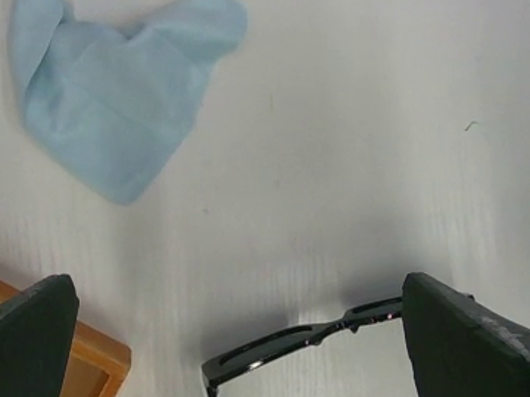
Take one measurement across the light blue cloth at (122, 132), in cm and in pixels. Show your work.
Actual size ≈ 9.0 cm
Edges: (119, 203), (128, 27)
Size in pixels = √((128 − 119)² + (203 − 27)²) = 176 px
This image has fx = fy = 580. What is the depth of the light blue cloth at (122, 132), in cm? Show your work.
Distance from the camera = focal length × actual size ÷ size in pixels = 580 × 9.0 ÷ 176 = 29.7 cm
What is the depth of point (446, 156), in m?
0.337
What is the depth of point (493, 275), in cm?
34.1
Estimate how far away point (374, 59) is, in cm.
33.1
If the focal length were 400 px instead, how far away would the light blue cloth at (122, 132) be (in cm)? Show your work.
Distance from the camera = focal length × actual size ÷ size in pixels = 400 × 9.0 ÷ 176 = 20.5 cm
